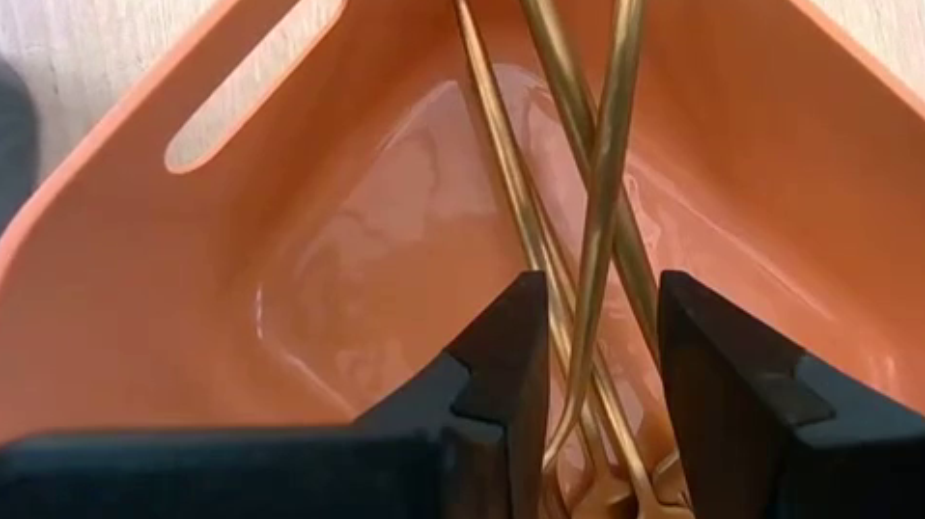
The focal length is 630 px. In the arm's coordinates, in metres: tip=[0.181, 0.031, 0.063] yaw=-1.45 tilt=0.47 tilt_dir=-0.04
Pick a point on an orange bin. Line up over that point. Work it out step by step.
Orange bin: pixel (840, 184)
Going straight down, the gripper lands at: (563, 293)
Offset right in the picture ≈ 0.061 m
Offset up in the picture ≈ 0.027 m
Picture right, in the arm's axes = (cos(yaw), sin(yaw)) = (cos(-1.45), sin(-1.45)) = (0.121, -0.993)
Picture up, in the arm's axes = (-sin(yaw), cos(yaw)) = (0.993, 0.121)
Move = offset right × picture right + offset up × picture up = 0.061 × (0.121, -0.993) + 0.027 × (0.993, 0.121) = (0.034, -0.057) m
New position = tip + move = (0.181, 0.031) + (0.034, -0.057) = (0.215, -0.026) m
Length of the move = √(0.034² + (-0.057)²) = 0.066 m
Lined up before the move (within 0.02 m)? 0.066 ≥ 0.02, so no
